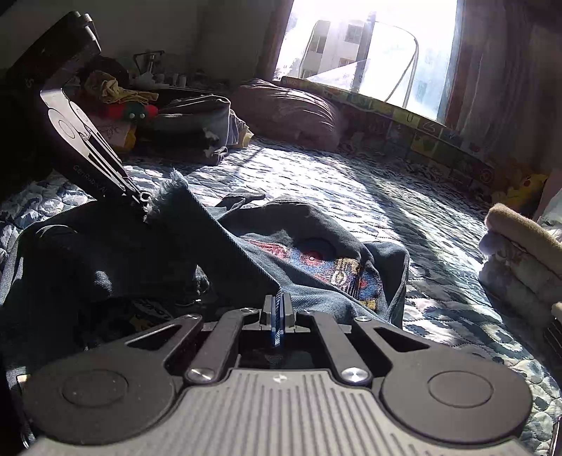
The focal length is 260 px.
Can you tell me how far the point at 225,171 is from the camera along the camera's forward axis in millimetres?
564

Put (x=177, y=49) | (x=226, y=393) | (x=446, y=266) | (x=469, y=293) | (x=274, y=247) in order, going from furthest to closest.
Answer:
(x=177, y=49)
(x=446, y=266)
(x=469, y=293)
(x=274, y=247)
(x=226, y=393)

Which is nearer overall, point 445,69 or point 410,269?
point 410,269

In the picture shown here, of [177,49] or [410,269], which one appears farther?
[177,49]

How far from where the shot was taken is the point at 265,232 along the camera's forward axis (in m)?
0.324

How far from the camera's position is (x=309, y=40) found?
1.522 m

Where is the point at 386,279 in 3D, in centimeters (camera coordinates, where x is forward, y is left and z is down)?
(26.5, -11.9, 4.7)

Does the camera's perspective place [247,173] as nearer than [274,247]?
No

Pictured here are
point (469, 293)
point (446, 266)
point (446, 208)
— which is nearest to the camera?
point (469, 293)

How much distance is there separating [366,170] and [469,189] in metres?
0.975

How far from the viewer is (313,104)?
128.1 centimetres

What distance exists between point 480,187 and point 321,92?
130.4 centimetres

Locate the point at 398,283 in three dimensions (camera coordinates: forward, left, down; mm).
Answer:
(252, -128, 50)

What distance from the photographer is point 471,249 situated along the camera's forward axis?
52.2 centimetres

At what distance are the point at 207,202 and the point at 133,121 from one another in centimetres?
33.5

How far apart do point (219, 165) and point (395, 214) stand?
1.476ft

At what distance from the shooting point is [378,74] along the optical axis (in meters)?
1.445

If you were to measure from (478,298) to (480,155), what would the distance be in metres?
1.554

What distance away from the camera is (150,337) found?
0.073 m

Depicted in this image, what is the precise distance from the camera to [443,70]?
1278 millimetres

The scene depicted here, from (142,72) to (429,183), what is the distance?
2008mm

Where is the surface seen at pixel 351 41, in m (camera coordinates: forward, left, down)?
(1.447, -0.541, -1.416)

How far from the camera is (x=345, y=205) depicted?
1.783 feet
